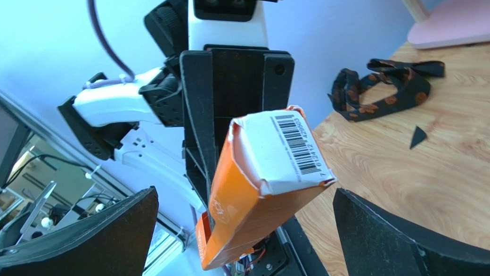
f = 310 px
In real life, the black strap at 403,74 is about 24.1 centimetres long.
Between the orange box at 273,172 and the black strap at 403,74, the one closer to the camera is the orange box.
